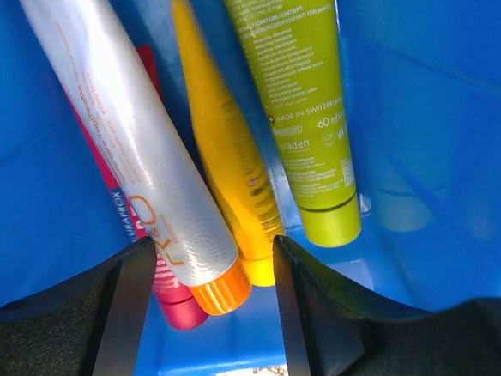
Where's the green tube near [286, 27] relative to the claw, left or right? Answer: Right, judging by the image.
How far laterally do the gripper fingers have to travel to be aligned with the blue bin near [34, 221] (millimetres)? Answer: Approximately 66 mm to the left.
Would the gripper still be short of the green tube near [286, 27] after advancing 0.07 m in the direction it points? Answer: no
